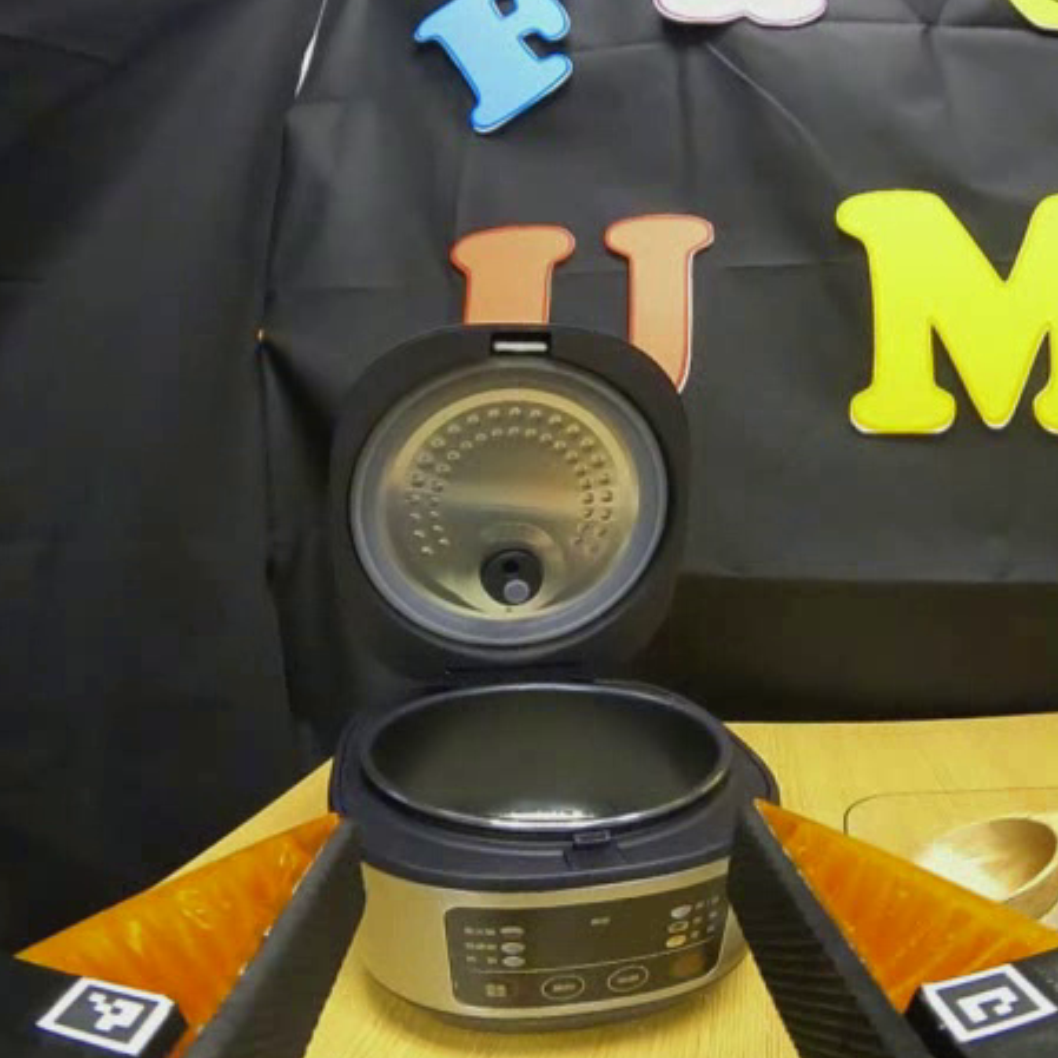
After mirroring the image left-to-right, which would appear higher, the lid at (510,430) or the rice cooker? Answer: the lid
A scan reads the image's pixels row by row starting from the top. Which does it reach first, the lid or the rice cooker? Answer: the lid
